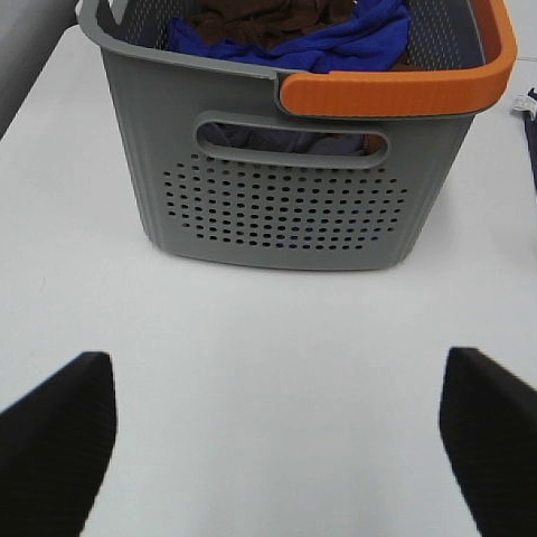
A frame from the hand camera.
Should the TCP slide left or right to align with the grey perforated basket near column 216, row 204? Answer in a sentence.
To grasp the grey perforated basket, the jaws have to slide left.
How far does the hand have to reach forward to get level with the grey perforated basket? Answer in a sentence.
The forward distance from the fingertips along the gripper's pointing direction to the grey perforated basket is 27.7 centimeters.
